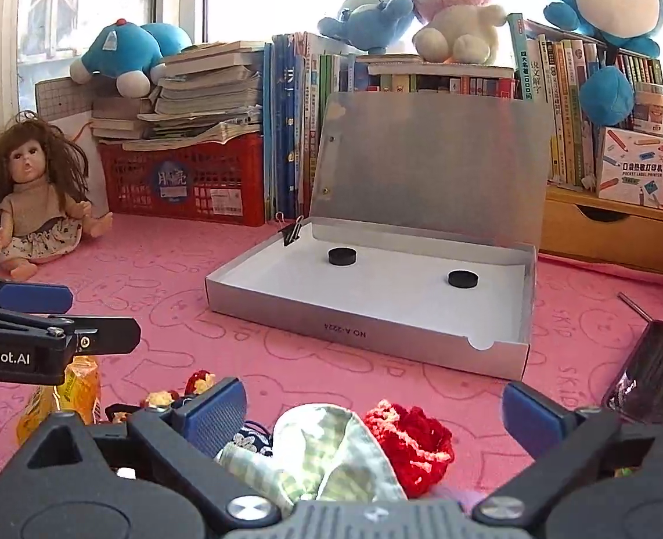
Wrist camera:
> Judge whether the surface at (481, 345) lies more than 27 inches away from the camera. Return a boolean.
False
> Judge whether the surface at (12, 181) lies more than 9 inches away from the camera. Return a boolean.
True
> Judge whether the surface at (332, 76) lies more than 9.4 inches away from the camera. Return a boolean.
True
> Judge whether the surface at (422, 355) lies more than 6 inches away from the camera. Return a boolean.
True
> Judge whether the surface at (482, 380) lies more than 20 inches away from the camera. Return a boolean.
False
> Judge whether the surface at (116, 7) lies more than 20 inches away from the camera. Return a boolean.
True
